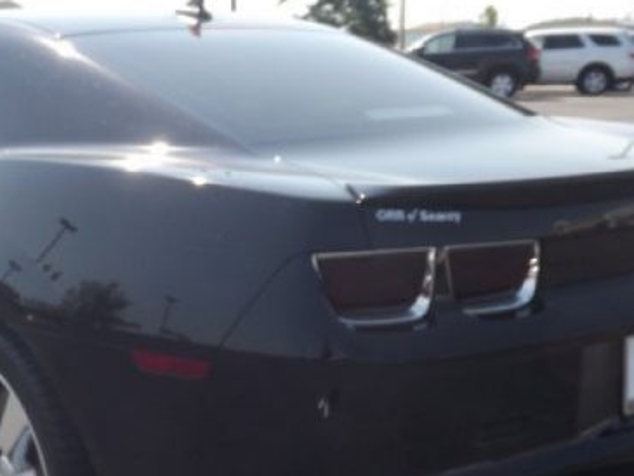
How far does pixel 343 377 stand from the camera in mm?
2191

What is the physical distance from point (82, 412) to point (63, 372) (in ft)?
0.34

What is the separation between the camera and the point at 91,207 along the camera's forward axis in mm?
2587

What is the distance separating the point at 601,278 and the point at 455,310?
1.38ft

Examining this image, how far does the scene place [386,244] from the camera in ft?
7.38

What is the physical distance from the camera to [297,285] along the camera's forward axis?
7.30 ft

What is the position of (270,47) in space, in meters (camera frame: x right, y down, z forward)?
(-0.15, -0.57, 3.60)

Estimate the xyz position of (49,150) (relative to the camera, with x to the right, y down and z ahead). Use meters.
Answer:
(-0.66, -0.22, 2.86)

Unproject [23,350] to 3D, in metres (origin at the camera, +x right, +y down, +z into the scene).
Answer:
(-0.68, 0.26, 2.66)

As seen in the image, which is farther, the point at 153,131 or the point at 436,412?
the point at 153,131

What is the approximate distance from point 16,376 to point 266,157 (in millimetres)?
768

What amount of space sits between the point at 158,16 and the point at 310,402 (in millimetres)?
1902

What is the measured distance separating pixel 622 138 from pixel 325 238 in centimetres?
124

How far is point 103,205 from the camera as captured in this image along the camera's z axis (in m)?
2.57

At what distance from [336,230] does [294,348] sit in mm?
237

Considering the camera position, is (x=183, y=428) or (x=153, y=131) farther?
(x=153, y=131)

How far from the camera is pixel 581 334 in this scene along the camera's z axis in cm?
246

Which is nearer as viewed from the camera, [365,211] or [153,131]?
[365,211]

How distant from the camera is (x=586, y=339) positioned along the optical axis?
247cm

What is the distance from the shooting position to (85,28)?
344 centimetres

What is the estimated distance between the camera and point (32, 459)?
2751 mm
